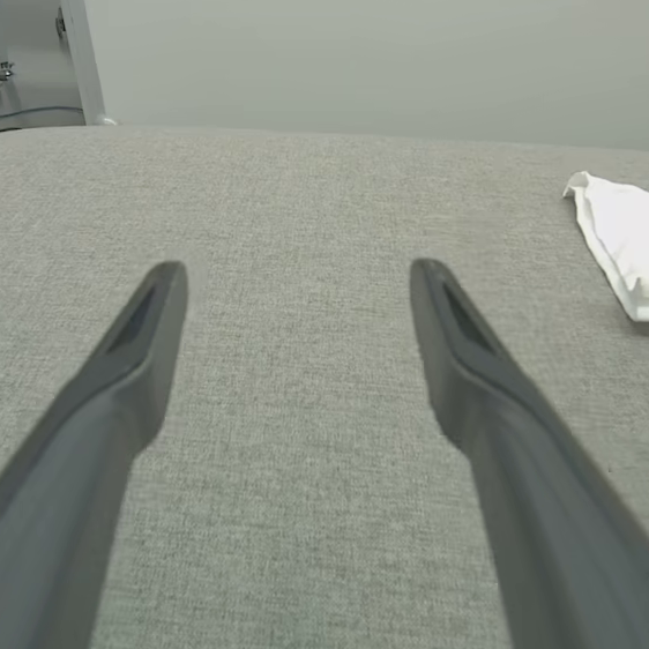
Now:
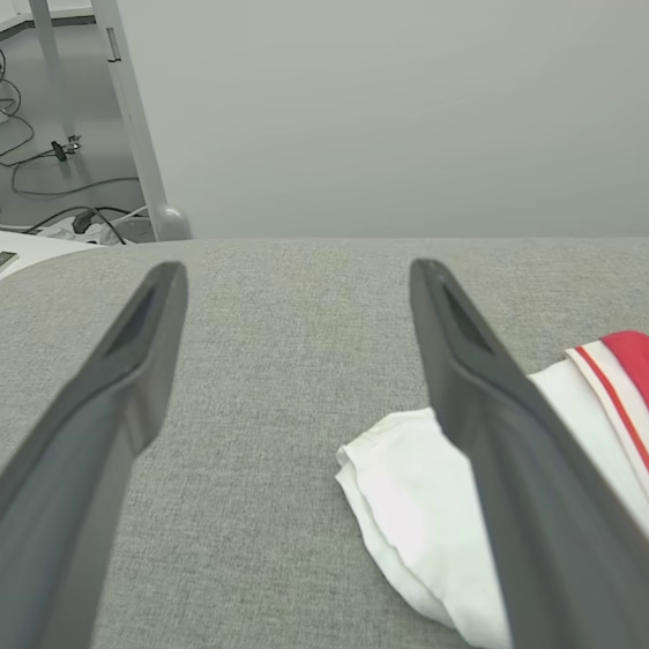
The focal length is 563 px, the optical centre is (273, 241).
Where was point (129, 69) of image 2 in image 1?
out of view
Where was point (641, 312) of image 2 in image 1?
[501, 181]
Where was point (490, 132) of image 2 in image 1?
[407, 62]
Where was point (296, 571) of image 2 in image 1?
[205, 327]
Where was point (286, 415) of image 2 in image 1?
[205, 235]
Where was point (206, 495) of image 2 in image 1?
[133, 284]
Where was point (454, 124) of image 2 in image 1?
[376, 52]
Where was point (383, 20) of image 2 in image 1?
out of view
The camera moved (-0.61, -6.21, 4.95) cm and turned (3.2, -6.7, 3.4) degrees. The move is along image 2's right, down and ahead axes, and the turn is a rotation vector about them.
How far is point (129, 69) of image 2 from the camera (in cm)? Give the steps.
Same point in image 1: out of view, so can't triangulate
Estimated depth ≈ 58.8 cm
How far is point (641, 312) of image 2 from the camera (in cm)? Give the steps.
Same point in image 1: (501, 181)
Lens distortion: small
Without the rotation = (501, 181) rotated by (-3.2, 6.7, -3.4) degrees = (577, 194)
Parallax in y = 194 - 312 = -118 px
Pixels from centre = 194 - 241 = -47 px
Depth = (focal length · move down - pixels from centre · move ahead) / parallax = (563 · (-6.21) - (-47) · 4.95) / (-118) = (-3496.23 - (-232.65)) / (-118) = -3263.58 / (-118) = 27.7 cm
